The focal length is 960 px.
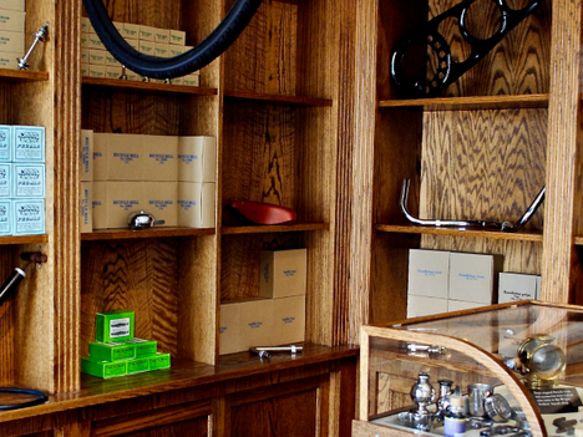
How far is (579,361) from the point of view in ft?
8.40

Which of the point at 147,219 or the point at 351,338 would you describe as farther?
the point at 351,338

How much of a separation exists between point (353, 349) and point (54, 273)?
4.78ft

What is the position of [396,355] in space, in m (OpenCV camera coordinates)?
(0.25, 0.33, 2.29)

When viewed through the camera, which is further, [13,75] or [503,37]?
[503,37]

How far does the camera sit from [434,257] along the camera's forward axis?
398 cm

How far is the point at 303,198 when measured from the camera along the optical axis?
4065 millimetres

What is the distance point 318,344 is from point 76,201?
1.40 metres

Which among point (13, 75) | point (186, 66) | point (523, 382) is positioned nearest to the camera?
point (186, 66)

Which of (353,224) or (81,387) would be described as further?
(353,224)

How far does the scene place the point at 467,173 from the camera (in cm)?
413

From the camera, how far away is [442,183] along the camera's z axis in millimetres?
4198

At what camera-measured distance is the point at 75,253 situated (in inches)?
118

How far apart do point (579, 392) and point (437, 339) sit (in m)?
0.52

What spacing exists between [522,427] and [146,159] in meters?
1.68

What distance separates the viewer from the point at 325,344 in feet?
13.1

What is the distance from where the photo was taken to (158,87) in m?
3.25

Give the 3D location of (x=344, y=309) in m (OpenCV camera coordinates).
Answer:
(0.22, 0.38, 4.01)

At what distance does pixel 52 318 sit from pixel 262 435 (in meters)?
1.08

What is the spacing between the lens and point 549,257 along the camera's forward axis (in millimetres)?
3506

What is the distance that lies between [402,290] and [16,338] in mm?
1785

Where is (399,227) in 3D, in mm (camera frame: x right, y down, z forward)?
(435, 38, 3950)

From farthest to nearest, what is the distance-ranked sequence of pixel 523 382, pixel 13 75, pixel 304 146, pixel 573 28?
pixel 304 146 > pixel 573 28 > pixel 13 75 > pixel 523 382
